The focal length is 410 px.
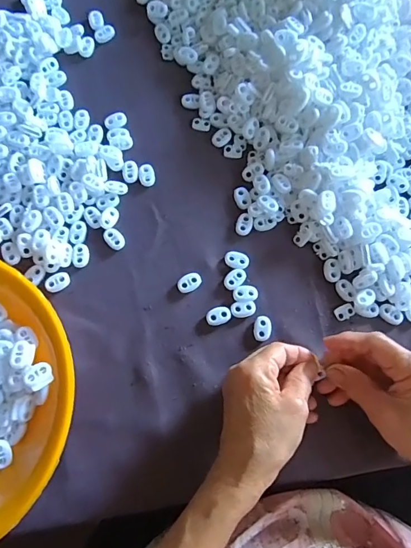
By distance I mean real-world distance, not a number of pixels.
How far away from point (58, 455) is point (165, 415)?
0.091 m

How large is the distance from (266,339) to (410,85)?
30.7cm

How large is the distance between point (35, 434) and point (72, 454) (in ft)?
0.119

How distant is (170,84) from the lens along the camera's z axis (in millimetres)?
442

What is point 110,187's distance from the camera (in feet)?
1.323

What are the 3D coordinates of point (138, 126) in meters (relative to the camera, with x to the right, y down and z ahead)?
(-0.068, -0.151, 0.424)

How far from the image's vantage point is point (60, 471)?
1.136 feet

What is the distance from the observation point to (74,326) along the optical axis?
0.376m

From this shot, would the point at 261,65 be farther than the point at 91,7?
No

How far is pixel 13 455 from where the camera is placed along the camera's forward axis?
0.334 meters

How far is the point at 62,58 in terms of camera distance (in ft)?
1.448

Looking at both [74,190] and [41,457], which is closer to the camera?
[41,457]

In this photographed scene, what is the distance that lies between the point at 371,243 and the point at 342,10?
23.2cm

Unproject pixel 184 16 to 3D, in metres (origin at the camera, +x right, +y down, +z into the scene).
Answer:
(-0.023, -0.279, 0.449)

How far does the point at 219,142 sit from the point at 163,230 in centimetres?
11.0

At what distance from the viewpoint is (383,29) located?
0.417 meters

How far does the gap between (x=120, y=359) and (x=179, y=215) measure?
0.479 feet

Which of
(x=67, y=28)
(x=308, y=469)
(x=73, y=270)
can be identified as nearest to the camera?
(x=308, y=469)

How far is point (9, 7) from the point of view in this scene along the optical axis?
458 mm

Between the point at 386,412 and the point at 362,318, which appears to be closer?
the point at 386,412

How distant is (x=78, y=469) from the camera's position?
1.138 feet

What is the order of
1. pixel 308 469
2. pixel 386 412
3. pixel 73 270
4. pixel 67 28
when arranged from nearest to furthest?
1. pixel 386 412
2. pixel 308 469
3. pixel 73 270
4. pixel 67 28

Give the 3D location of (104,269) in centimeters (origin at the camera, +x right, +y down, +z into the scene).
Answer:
(-9.5, -0.4, 39.0)
